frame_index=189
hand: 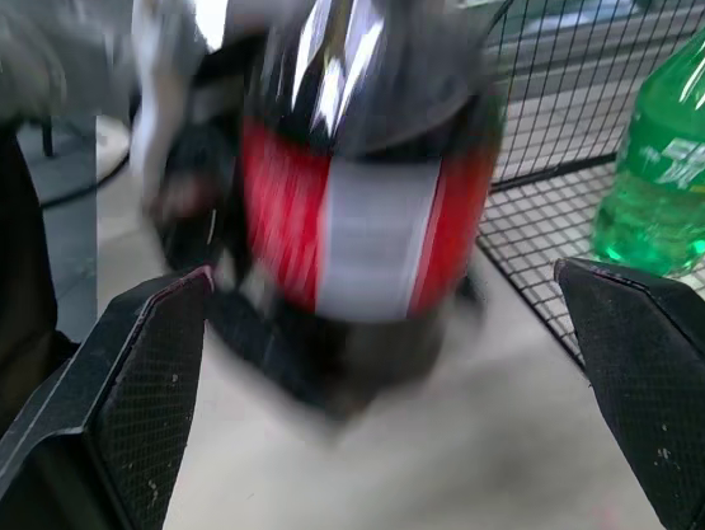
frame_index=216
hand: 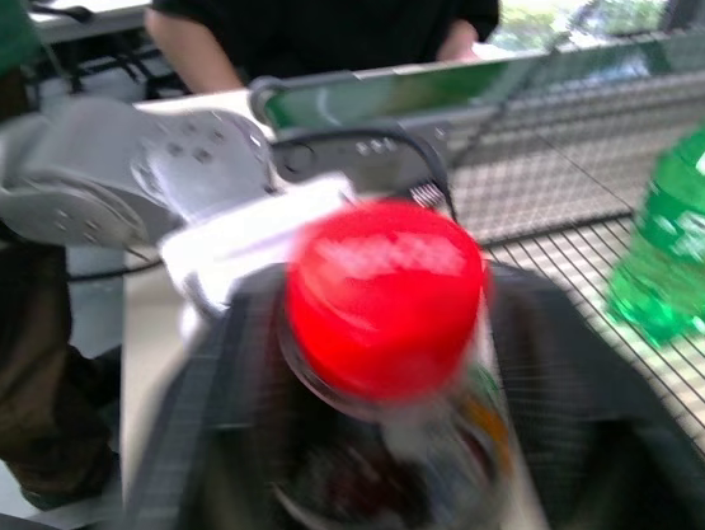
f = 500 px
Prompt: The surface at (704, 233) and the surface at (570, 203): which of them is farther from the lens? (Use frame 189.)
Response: The surface at (570, 203).

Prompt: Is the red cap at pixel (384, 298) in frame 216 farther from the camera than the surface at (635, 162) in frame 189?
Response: No.

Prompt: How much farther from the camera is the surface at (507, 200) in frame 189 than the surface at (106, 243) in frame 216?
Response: 137mm.

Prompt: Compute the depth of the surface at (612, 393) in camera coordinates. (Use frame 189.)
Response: 85mm.

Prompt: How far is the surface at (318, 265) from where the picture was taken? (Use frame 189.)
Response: 104mm.

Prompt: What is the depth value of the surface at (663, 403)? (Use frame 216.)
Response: 67mm.

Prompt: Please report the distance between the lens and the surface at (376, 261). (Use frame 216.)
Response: 71mm.

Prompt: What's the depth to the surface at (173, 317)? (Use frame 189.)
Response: 79mm.

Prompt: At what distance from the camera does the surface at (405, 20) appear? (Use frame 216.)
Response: 831mm.

